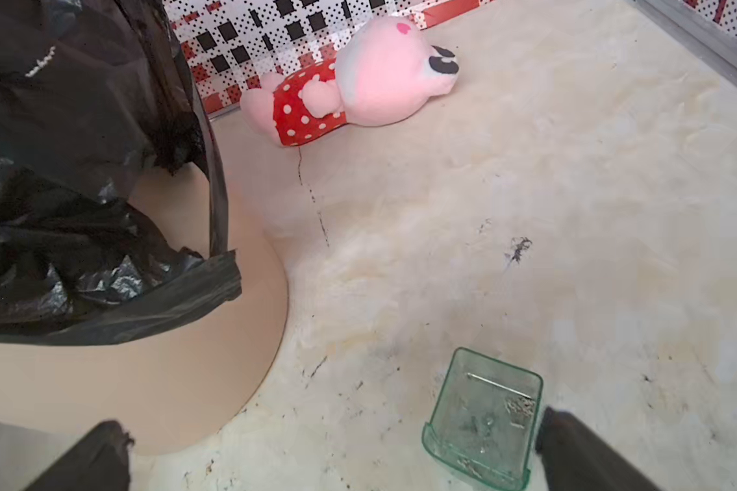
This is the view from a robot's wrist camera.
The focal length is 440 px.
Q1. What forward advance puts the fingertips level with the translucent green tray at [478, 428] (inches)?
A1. around 4.8 inches

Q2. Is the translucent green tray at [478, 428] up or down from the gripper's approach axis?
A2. down

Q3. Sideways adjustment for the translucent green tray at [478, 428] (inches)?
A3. 3.6 inches to the right

